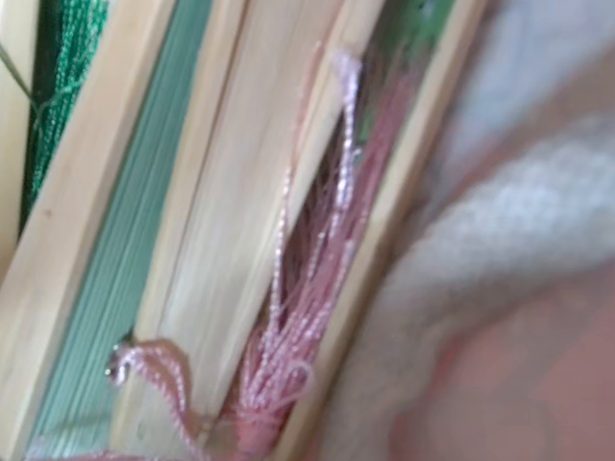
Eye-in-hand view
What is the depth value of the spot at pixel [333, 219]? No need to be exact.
8 centimetres.

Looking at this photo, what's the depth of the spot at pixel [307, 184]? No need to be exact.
8 centimetres.

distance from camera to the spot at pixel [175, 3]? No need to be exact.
7 centimetres.

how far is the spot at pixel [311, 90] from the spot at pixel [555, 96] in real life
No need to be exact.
4 centimetres.

